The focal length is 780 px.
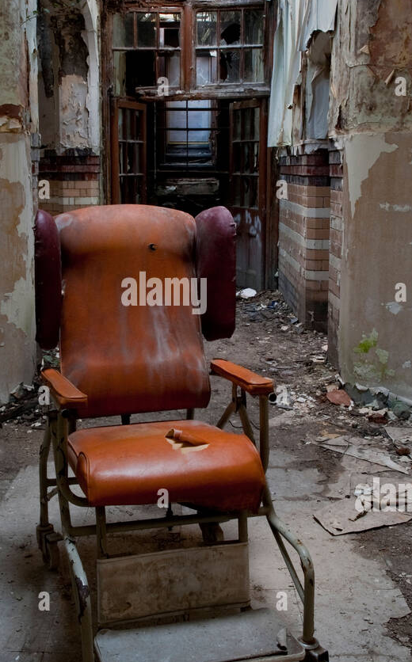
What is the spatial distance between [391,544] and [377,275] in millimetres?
1721

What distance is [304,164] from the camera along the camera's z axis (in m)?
6.16

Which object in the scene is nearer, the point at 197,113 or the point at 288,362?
the point at 288,362

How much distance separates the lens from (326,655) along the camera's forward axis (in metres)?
1.97

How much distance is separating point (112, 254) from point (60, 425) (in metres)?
0.68

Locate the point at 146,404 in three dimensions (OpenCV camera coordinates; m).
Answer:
(-0.20, 0.24, 2.56)

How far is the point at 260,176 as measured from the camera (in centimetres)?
793

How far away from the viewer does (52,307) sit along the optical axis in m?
2.51

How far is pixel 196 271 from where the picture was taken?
2.68 m

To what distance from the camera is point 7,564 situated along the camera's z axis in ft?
8.69

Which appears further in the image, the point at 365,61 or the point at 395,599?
the point at 365,61

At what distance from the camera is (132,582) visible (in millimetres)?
2058

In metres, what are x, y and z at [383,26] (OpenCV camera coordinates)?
(0.90, -1.55, 4.01)

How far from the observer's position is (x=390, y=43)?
13.2 feet

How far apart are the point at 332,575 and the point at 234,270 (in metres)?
1.08

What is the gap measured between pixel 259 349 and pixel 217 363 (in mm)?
3192

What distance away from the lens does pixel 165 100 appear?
313 inches

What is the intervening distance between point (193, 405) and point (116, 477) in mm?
679

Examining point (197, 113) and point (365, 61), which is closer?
point (365, 61)

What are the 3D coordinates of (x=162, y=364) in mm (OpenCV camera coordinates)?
(-147, 111, 2568)

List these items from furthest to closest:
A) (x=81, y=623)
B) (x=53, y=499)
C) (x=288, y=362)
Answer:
(x=288, y=362), (x=53, y=499), (x=81, y=623)

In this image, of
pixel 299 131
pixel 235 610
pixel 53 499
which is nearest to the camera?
pixel 235 610

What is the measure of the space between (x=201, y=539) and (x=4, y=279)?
203 centimetres
